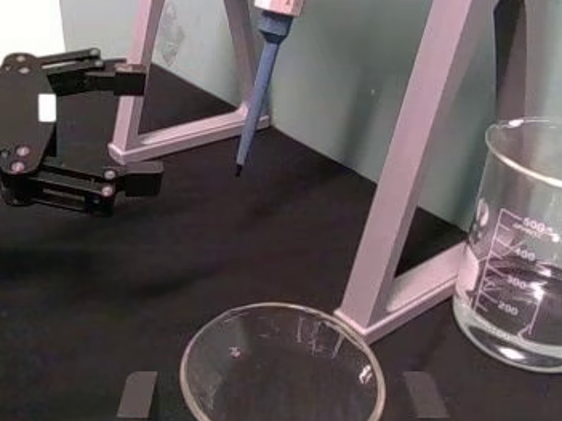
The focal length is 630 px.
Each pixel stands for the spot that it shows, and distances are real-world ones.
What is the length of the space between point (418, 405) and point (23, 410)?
0.744 ft

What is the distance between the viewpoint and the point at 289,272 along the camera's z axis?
421 mm

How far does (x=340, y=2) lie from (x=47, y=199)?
0.321 meters

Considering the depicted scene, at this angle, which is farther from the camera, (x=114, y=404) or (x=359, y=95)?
(x=359, y=95)

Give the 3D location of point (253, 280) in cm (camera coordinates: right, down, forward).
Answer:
(-1.8, 4.6, 41.1)

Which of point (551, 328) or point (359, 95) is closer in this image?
point (551, 328)

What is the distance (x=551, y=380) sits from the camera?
0.353 meters

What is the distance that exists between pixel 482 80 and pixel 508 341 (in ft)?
0.601

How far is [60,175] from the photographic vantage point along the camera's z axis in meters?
0.295

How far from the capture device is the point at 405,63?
1.598 ft

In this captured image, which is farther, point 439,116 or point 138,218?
point 138,218

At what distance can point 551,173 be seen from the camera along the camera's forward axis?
1.234 ft

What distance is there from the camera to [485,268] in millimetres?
347

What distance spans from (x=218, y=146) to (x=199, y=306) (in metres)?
0.235

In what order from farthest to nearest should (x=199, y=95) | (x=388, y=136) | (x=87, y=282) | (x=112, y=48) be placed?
1. (x=112, y=48)
2. (x=199, y=95)
3. (x=388, y=136)
4. (x=87, y=282)

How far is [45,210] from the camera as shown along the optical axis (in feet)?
1.533

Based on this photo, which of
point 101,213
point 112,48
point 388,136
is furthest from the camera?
point 112,48

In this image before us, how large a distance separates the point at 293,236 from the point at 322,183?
89 mm

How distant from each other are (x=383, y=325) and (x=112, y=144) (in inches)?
11.92

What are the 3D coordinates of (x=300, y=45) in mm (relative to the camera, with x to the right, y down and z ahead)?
(17, -151, 574)

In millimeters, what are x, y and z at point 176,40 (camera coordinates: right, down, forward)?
(-124, -203, 742)

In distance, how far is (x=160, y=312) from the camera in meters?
0.377

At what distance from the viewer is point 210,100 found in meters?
0.691
